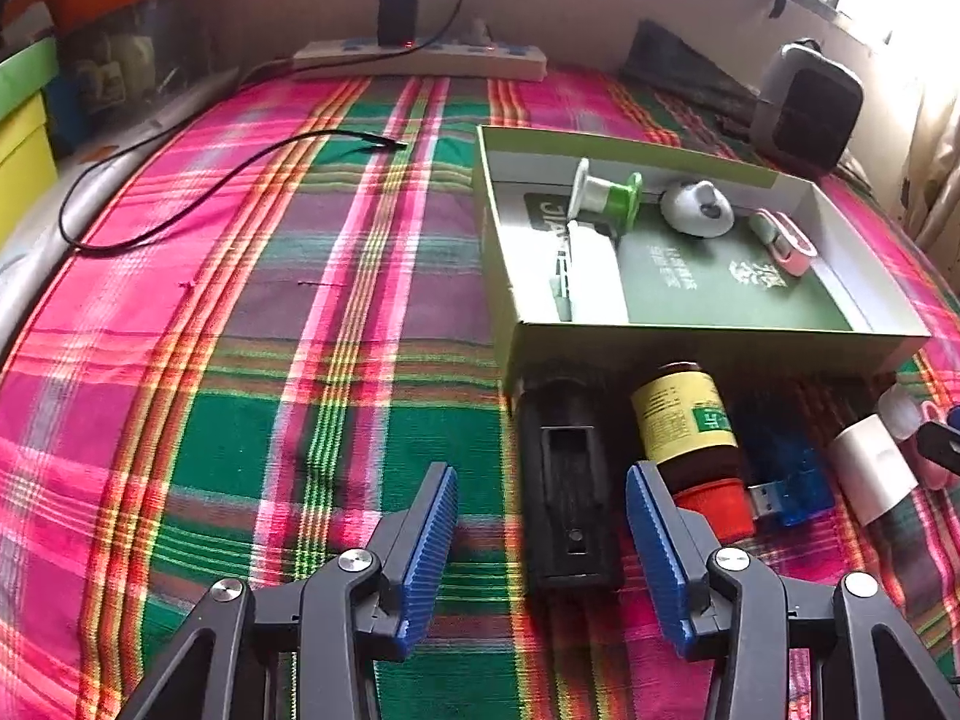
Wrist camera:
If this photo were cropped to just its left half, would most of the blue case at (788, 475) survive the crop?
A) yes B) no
B)
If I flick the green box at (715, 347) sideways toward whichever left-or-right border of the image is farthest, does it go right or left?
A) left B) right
A)
